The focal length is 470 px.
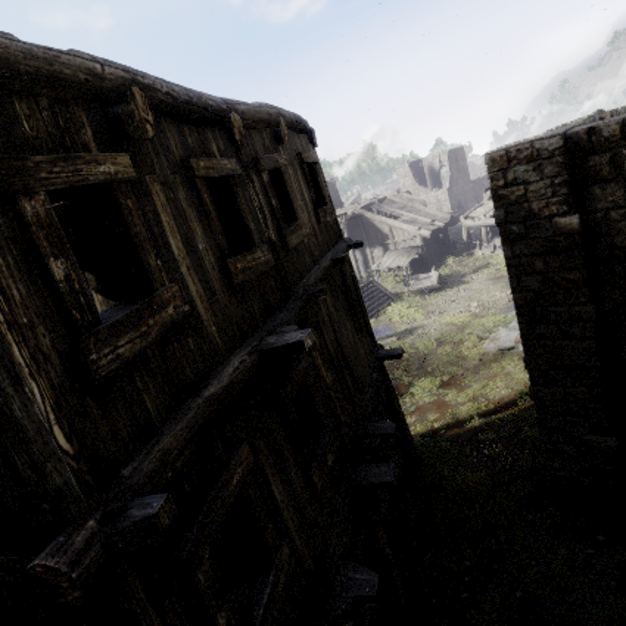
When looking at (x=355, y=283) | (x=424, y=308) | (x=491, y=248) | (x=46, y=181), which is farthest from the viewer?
(x=491, y=248)

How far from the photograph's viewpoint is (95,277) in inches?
405

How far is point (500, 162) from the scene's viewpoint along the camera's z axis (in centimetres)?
848

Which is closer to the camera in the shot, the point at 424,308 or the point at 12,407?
the point at 12,407

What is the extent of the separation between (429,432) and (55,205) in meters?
12.4

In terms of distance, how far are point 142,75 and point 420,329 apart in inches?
834

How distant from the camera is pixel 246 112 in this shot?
22.1 feet

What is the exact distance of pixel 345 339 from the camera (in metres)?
8.93

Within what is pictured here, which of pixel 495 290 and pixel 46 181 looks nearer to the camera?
pixel 46 181

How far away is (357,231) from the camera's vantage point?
1559 inches

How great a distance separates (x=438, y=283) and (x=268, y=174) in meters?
24.5

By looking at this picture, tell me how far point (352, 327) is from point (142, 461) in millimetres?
7055

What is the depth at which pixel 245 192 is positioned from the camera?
6215 millimetres

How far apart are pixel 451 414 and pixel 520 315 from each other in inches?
301

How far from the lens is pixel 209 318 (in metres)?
4.54

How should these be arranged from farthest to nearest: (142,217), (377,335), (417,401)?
(377,335) → (417,401) → (142,217)

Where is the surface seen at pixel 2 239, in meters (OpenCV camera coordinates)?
(-1.76, -0.42, 2.62)

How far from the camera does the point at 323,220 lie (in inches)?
368

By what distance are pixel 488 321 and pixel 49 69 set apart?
21.8 meters

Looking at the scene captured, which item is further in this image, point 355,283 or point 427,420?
point 427,420

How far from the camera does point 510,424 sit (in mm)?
14147

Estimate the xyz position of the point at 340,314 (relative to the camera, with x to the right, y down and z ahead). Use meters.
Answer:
(0.54, 0.02, 9.07)

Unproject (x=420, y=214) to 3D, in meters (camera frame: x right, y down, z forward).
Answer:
(8.99, -8.25, 39.40)
